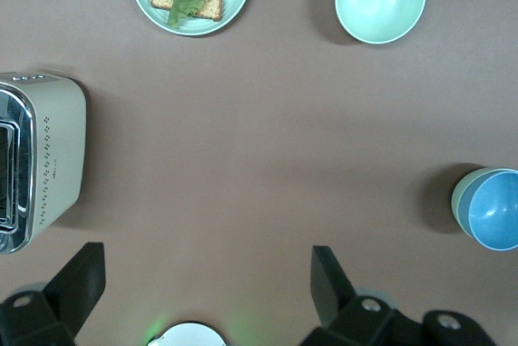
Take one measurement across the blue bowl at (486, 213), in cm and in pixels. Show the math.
Actual span ≈ 12.7 cm
Opposite edges: (486, 172), (486, 246)
Apparent span = 246 - 172 = 74 px
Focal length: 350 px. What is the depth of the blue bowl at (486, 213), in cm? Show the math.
Distance = focal length · actual span / apparent span = 350 · 12.7 / 74 = 60.1 cm
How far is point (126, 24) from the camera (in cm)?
60.5
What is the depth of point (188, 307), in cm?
71.3
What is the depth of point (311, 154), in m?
0.64
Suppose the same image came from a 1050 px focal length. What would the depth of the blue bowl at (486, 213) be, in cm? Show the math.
Distance = focal length · actual span / apparent span = 1050 · 12.7 / 74 = 180.2 cm
